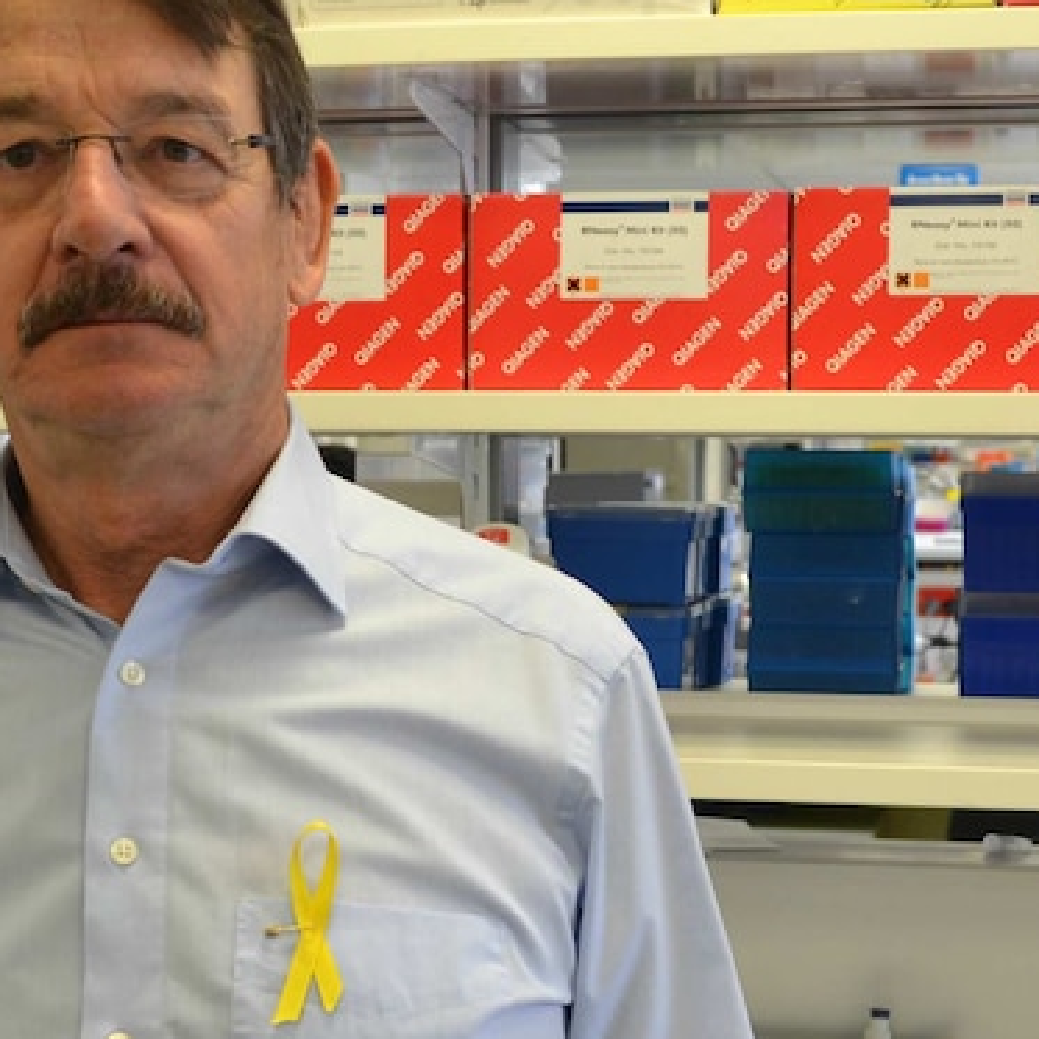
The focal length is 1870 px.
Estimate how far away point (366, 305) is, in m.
1.619
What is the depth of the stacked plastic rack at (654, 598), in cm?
181.0
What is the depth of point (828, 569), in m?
1.806
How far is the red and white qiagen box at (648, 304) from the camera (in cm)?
157.6
